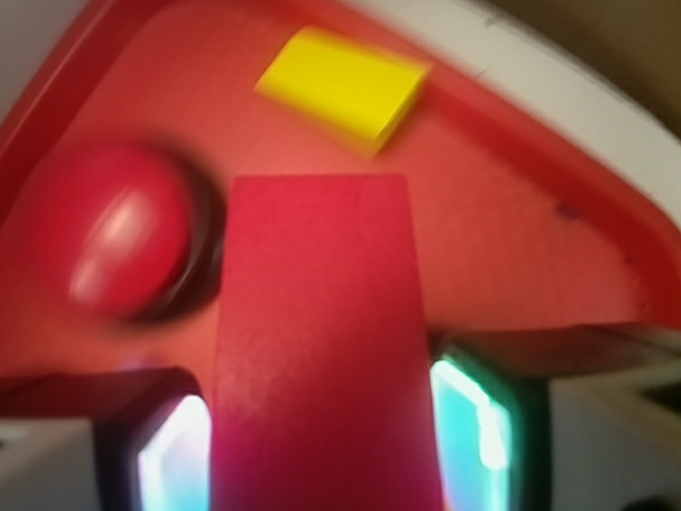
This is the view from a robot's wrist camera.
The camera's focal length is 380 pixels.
- red button pixel: x=114, y=235
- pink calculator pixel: Not in the image
- the surface at x=157, y=294 z distance from camera: 5 in
- pixel of the red tray: x=521, y=241
